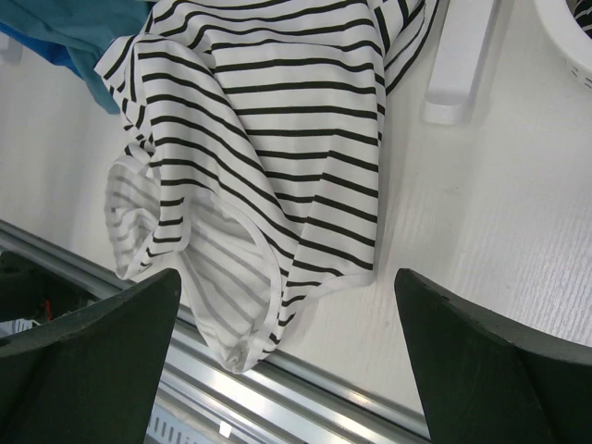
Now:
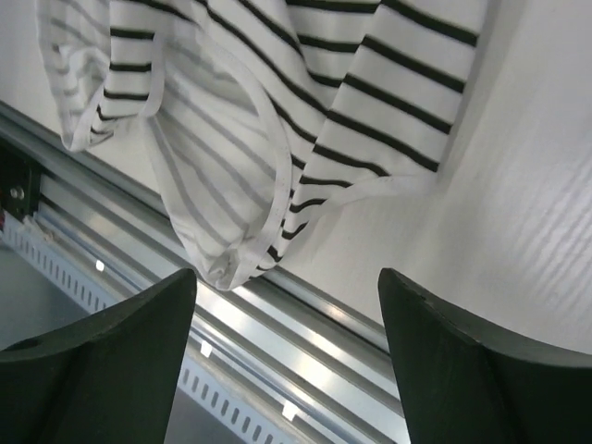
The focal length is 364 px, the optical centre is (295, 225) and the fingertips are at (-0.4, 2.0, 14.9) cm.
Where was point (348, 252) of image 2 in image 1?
[326, 332]
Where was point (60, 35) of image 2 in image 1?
[116, 201]
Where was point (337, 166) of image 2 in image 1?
[309, 273]
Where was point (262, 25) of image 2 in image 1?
[253, 190]
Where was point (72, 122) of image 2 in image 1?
[123, 259]
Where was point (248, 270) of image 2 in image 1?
[256, 354]
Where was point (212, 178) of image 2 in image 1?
[225, 289]
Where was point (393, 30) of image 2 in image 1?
[331, 190]
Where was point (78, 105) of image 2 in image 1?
[127, 246]
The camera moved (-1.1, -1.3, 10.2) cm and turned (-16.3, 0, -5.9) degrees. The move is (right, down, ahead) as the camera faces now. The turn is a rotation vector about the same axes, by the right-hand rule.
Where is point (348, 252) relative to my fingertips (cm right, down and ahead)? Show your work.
In image 1: (326, 332)
Lens distortion: small
With the camera's turn undone = (326, 332) rotated by (16.3, 0, 5.9) degrees = (319, 228)
Shift in x = 319 - 348 = -29 px
Pixels from centre = 319 - 295 = 24 px
Depth = (focal length * move right - pixels from centre * move ahead) / shift = (364 * (-1.1) - 24 * 10.2) / (-29) = (-400.4 - 244.8) / (-29) = -645.2 / (-29) = 22.2 cm
Right of the camera = (x - centre x) * depth / focal length = (348 - 295) * 22.2 / 364 = 3.2 cm
Down from the camera = (y - centre y) * depth / focal length = (252 - 225) * 22.2 / 364 = 1.6 cm
From the fingertips = (right, down, depth) - fingertips = (3.2, 1.6, 22.2) - (-0.4, 2.0, 14.9) = (3.6, -0.4, 7.3) cm
Would the fingertips close on that exact spot? no
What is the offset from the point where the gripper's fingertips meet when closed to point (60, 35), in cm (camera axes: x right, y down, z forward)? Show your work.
In image 1: (116, 201)
Lens distortion: small
With the camera's turn undone = (116, 201) rotated by (16.3, 0, 5.9) degrees = (113, 72)
Shift in x = 113 - 60 = 53 px
Pixels from centre = 113 - 295 = -182 px
Depth = (focal length * move right - pixels from centre * move ahead) / shift = (364 * (-1.1) - (-182) * 10.2) / 53 = (-400.4 - (-1856.4)) / 53 = 1456 / 53 = 27.5 cm
Right of the camera ~ -18.1 cm
Down from the camera ~ -14.6 cm
From the fingertips = (right, down, depth) - fingertips = (-18.1, -14.6, 27.5) - (-0.4, 2.0, 14.9) = (-17.7, -16.6, 12.6) cm
Would the fingertips close on that exact spot? no
